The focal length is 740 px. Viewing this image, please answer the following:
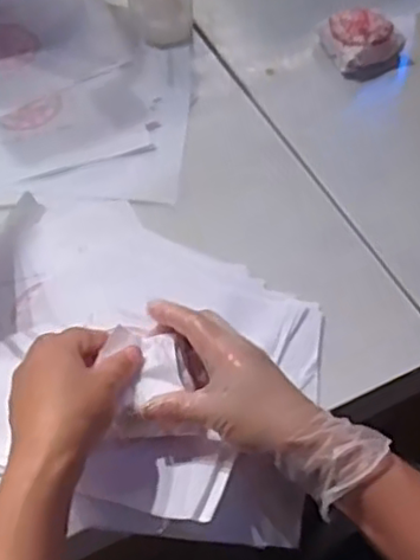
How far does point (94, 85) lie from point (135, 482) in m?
0.397

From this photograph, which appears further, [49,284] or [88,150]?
[88,150]

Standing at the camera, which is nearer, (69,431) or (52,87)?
(69,431)

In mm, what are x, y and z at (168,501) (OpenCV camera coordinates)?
(-27, 143, 470)

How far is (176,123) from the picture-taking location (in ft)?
2.253

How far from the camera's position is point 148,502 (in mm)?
471

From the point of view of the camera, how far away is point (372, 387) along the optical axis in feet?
1.750

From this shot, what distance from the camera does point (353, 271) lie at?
59.3 cm

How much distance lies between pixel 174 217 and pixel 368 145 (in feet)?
0.708

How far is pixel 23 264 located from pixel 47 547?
0.265 meters

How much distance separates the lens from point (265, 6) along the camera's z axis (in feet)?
3.003

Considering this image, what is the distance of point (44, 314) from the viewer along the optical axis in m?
0.566

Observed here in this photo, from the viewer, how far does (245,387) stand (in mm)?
457

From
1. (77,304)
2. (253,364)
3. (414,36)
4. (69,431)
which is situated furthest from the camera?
(414,36)

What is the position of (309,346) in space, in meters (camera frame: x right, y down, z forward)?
(0.074, 0.050, 0.548)

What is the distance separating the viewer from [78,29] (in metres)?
0.754

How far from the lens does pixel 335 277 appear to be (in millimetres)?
589

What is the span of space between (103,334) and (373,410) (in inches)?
8.11

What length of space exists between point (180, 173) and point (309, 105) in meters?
0.159

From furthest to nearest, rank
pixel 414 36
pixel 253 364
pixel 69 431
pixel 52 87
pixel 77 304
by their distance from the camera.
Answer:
pixel 414 36
pixel 52 87
pixel 77 304
pixel 253 364
pixel 69 431

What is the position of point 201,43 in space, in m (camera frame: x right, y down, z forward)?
(-0.008, -0.244, 0.771)

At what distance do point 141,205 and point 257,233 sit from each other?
0.103 m

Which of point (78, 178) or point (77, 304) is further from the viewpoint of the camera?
point (78, 178)
